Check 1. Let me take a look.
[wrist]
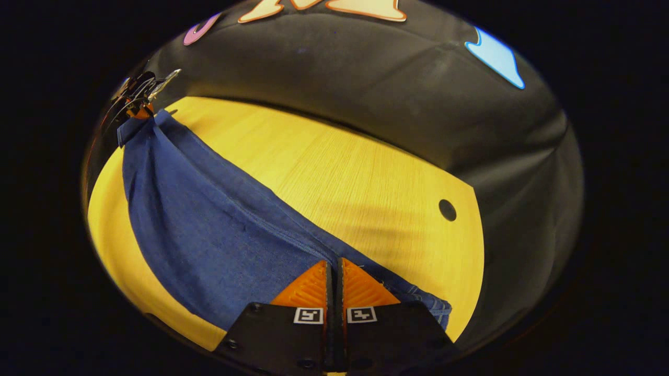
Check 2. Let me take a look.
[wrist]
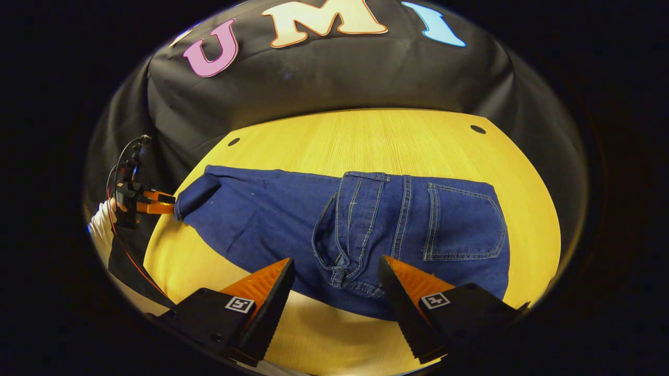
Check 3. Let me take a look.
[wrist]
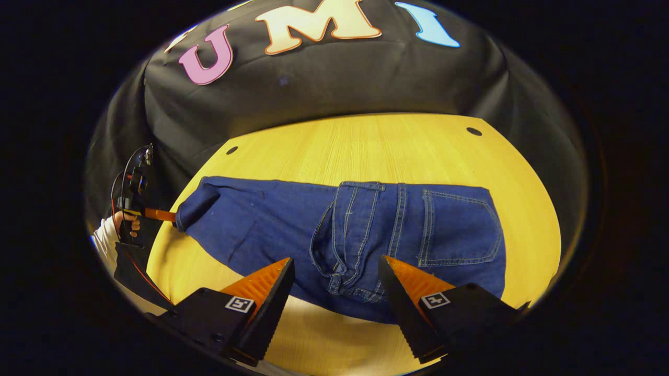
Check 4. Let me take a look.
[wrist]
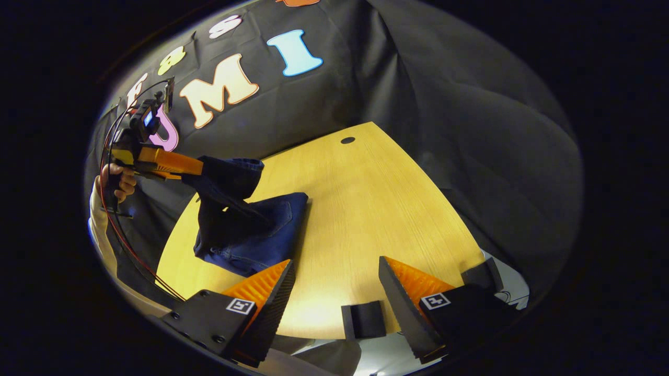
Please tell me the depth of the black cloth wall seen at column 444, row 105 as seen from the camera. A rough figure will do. 54 centimeters
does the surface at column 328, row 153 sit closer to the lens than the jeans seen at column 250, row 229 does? no
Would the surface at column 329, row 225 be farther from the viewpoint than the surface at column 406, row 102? no
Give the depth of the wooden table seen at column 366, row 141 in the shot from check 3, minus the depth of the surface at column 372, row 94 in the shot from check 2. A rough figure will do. -8 centimeters
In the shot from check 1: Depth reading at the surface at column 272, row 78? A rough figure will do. 26 centimeters
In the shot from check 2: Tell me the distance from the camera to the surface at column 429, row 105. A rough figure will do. 48 centimeters
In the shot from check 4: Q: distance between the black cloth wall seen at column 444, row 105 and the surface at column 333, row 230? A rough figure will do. 75 centimeters
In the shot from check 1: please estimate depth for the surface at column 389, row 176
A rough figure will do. 31 centimeters
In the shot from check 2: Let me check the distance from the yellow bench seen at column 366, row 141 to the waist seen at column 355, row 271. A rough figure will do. 32 centimeters
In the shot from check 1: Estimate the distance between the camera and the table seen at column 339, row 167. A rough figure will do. 29 centimeters
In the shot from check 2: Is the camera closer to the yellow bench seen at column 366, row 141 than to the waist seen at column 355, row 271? no
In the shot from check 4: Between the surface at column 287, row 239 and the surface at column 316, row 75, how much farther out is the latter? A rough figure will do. 26 centimeters
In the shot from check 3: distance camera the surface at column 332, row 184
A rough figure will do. 31 centimeters
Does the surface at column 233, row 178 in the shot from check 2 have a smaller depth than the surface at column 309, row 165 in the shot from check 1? no
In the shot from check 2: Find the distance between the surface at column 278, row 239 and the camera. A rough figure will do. 21 centimeters
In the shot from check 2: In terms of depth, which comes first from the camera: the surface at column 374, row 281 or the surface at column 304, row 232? the surface at column 374, row 281
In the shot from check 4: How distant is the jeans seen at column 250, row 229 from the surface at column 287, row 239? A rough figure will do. 10 centimeters
